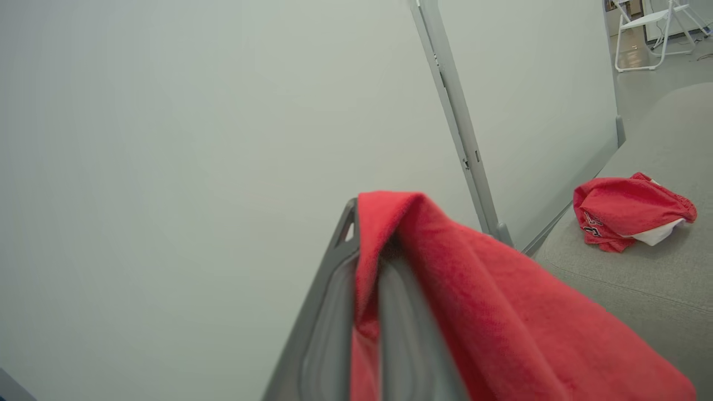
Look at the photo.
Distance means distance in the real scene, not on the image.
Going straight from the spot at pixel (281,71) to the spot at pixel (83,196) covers 358 mm.
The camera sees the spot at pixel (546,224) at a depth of 977 mm.
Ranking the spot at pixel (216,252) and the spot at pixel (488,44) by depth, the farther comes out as the spot at pixel (488,44).
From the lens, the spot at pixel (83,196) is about 366 mm away.
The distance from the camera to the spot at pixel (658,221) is 394 mm.
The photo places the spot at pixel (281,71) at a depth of 483 mm.
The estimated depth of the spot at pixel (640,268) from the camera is 421 mm.
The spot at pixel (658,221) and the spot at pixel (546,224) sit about 630 mm from each other.
